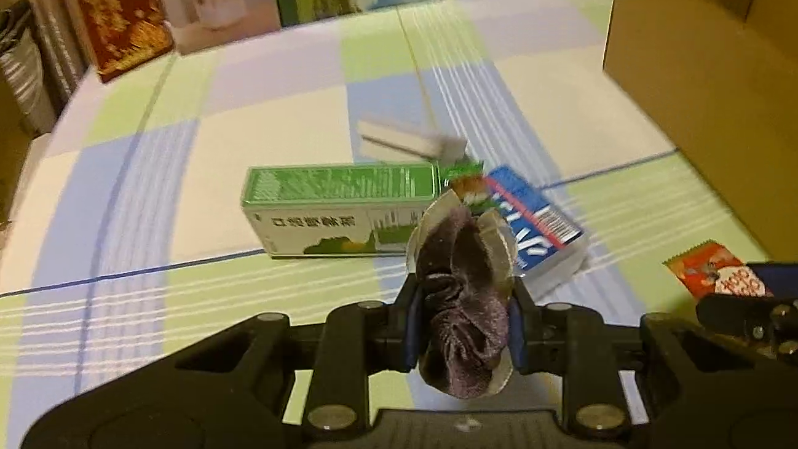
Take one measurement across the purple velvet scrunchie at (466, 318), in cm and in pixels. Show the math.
Actual size ≈ 6.0 cm
Edge pixels: (458, 207), (466, 398)
Size in pixels = √((466 - 458)² + (398 - 207)²) = 191 px
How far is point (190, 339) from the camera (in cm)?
22.8
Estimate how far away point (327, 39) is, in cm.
47.8
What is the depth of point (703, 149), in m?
0.324
